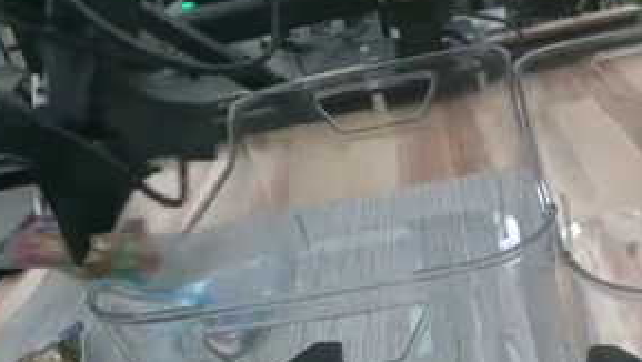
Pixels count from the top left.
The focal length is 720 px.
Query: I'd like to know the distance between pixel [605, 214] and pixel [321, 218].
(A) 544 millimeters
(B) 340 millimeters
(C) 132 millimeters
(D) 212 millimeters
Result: D
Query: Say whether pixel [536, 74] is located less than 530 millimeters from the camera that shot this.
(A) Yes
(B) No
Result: B
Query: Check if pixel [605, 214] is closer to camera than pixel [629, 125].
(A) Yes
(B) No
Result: A
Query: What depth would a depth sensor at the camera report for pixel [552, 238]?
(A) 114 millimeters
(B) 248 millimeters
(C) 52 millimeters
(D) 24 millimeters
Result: B
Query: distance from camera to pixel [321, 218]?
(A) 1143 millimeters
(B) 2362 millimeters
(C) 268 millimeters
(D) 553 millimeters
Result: D
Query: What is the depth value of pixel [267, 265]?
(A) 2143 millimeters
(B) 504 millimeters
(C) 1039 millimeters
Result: B
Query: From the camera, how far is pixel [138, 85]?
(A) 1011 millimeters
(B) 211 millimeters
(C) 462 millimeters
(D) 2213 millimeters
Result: C
